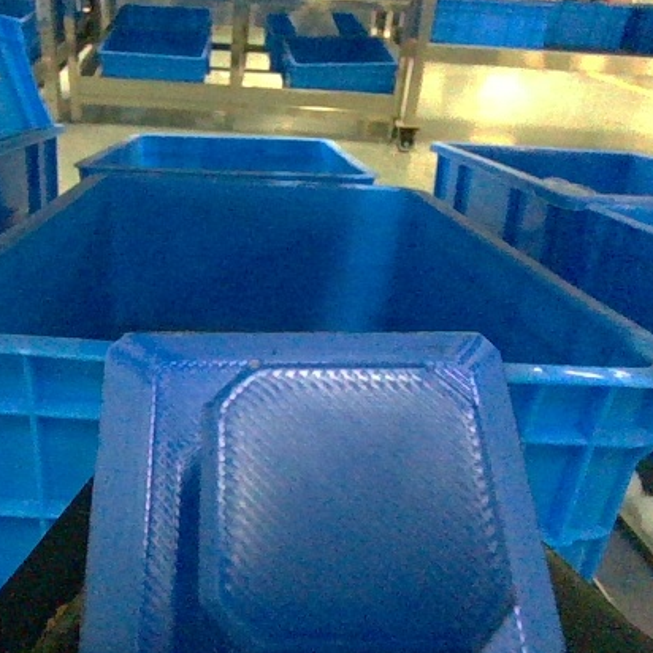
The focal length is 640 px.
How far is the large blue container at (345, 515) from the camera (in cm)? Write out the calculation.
Actual size ~ 4.3 cm
Endpoints: (91, 515), (531, 515)
Size in the image = 531 - 91 = 440 px
Depth = focal length * actual size / size in the image = 640 * 4.3 / 440 = 6.3 cm
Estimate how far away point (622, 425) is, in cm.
24.2
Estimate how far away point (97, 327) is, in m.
0.591
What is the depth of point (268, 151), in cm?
102.6
